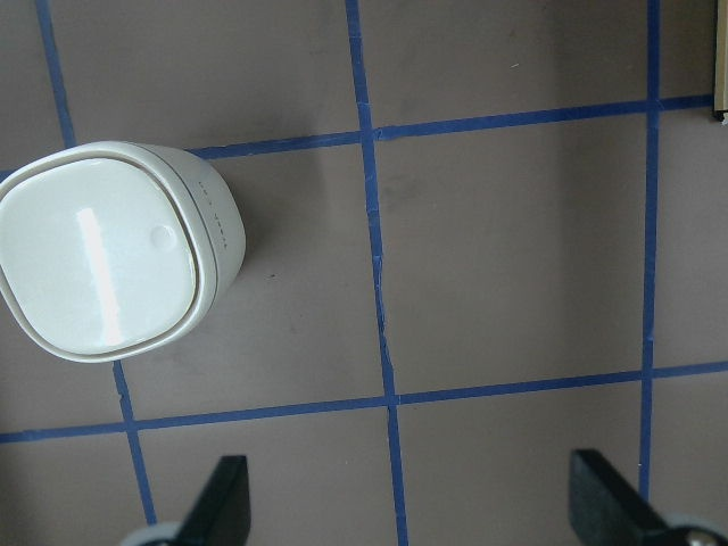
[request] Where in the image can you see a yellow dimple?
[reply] I can't see the yellow dimple here.
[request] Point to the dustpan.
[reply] This photo doesn't show any dustpan.
[request] what is distance of the round dimple to the camera
Roughly is fine. Use a full sentence.
[reply] The distance from the camera to the round dimple is 313 mm.
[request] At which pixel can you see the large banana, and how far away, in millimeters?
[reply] I don't see a large banana.
